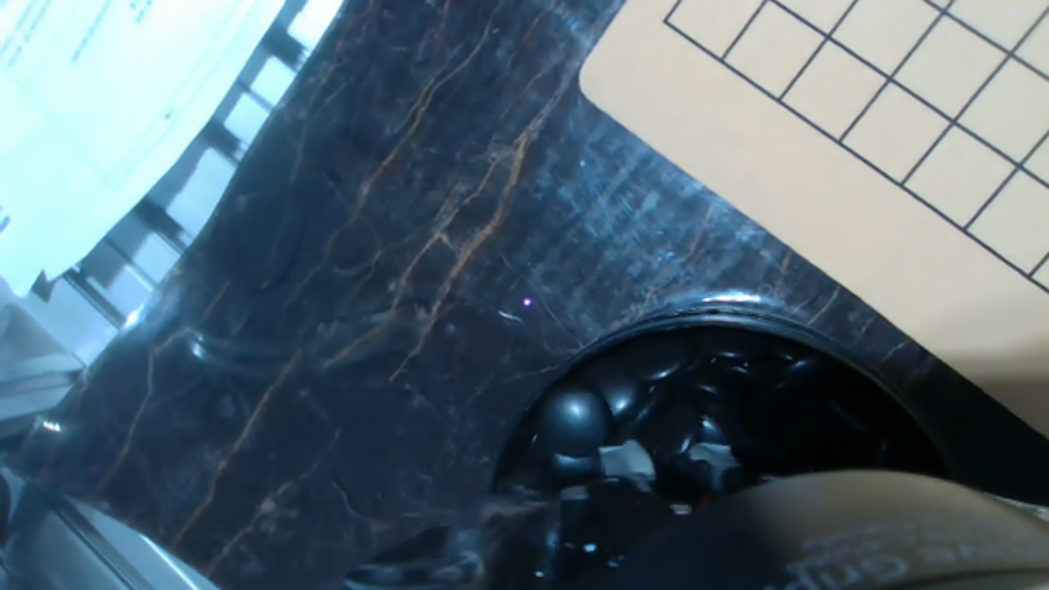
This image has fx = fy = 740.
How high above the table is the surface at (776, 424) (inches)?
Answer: 2.0
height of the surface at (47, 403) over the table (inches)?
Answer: 0.7
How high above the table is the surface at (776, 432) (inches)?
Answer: 2.0
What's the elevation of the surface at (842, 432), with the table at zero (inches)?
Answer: 2.1
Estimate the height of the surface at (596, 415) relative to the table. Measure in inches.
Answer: 1.8
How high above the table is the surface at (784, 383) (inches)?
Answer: 2.0
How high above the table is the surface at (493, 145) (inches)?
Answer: 0.0
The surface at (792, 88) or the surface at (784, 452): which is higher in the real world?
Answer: surface at (784, 452)
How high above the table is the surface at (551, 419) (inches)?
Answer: 1.9
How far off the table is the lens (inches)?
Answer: 9.9
